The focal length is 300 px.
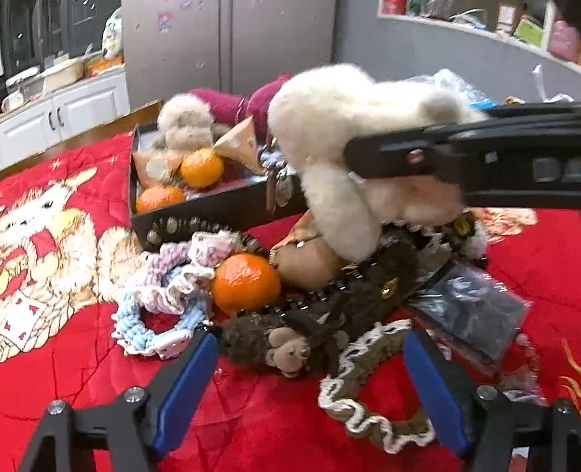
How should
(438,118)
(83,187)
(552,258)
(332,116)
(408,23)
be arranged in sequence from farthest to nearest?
(408,23)
(83,187)
(552,258)
(332,116)
(438,118)

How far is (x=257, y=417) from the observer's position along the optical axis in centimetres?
12.2

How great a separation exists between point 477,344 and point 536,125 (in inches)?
5.18

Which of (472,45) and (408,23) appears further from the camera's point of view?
(408,23)

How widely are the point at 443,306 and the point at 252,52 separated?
4.111ft

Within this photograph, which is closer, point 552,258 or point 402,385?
point 402,385

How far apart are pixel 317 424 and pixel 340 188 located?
11.1cm

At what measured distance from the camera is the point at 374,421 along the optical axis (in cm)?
10.4

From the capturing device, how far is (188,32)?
35.96 inches

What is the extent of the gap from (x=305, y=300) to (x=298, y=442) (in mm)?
69

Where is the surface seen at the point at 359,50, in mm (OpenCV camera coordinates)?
(282, -815, 1088)

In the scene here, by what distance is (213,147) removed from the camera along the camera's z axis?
253 millimetres

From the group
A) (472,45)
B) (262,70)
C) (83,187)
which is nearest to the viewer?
(83,187)

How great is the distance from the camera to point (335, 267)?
0.510 ft

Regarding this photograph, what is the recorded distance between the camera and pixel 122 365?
137mm

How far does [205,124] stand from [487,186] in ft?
0.89

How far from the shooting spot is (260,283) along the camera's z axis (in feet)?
0.50

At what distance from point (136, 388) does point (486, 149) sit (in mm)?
114

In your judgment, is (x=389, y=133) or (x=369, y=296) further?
(x=369, y=296)

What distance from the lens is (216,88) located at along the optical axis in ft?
3.68

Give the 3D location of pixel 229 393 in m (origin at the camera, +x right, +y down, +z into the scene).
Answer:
(-0.032, 0.078, 0.131)

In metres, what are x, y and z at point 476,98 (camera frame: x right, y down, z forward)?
(0.403, -0.316, 0.512)

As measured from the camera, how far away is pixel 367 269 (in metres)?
0.15
